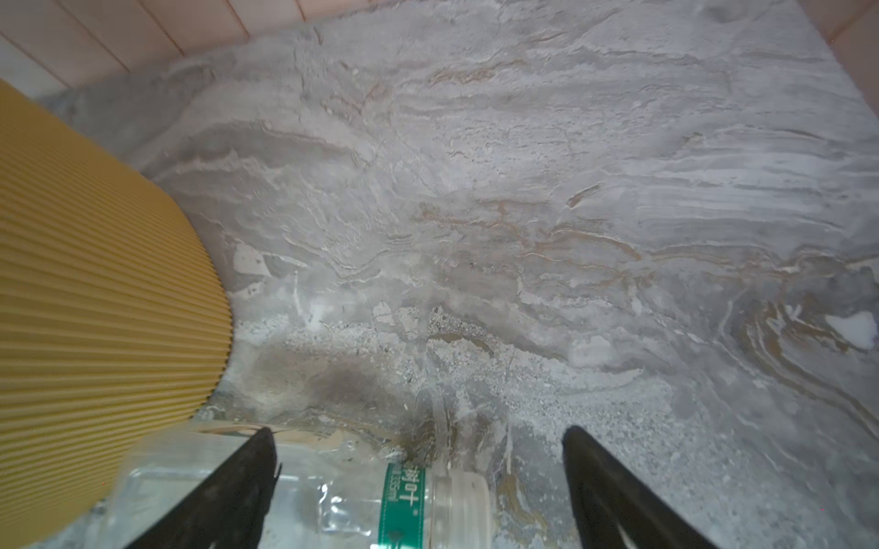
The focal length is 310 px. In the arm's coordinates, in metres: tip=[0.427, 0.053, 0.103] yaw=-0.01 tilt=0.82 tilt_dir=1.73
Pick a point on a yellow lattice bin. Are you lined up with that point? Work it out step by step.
Yellow lattice bin: at (117, 323)
Spot straight below the gripper: (449, 420)
Offset right in the picture ≈ -0.142 m
Offset up in the picture ≈ 0.040 m
Picture right, in the arm's axes = (cos(yaw), sin(yaw)) = (cos(-0.01), sin(-0.01)) = (1.000, -0.010)
Picture up, in the arm's axes = (-sin(yaw), cos(yaw)) = (0.010, 1.000)
Move = offset right · picture right + offset up · picture up = -0.142 · (1.000, -0.010) + 0.040 · (0.010, 1.000) = (-0.142, 0.041) m
Target = tip + move = (0.427, 0.053) + (-0.142, 0.041) = (0.285, 0.094) m
Length of the move = √((-0.142)² + 0.041²) = 0.148 m
Lined up (within 0.02 m)? 0.148 ≥ 0.02, so no
